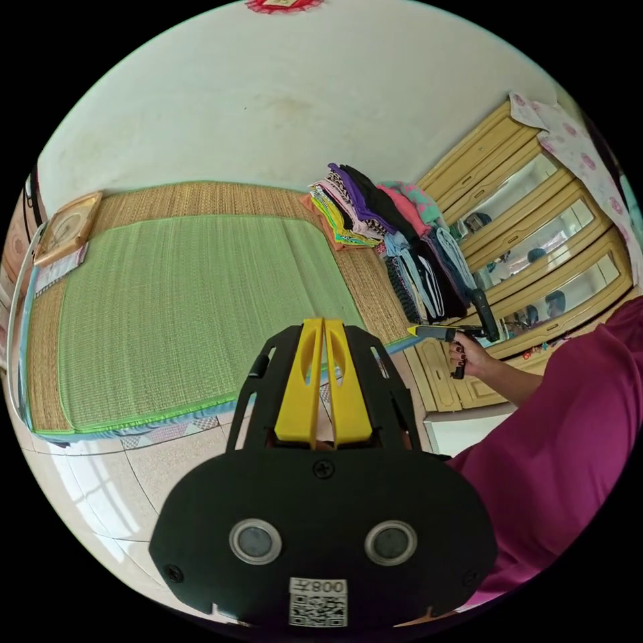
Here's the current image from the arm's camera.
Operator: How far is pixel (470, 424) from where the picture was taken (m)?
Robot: 1.308m.
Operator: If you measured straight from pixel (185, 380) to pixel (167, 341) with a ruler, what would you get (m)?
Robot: 0.136m.
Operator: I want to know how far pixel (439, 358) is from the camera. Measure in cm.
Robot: 151.6cm.
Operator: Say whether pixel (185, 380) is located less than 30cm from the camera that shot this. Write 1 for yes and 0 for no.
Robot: 0
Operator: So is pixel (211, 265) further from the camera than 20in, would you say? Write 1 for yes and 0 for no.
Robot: 1
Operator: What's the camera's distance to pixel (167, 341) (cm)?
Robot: 46.6cm.
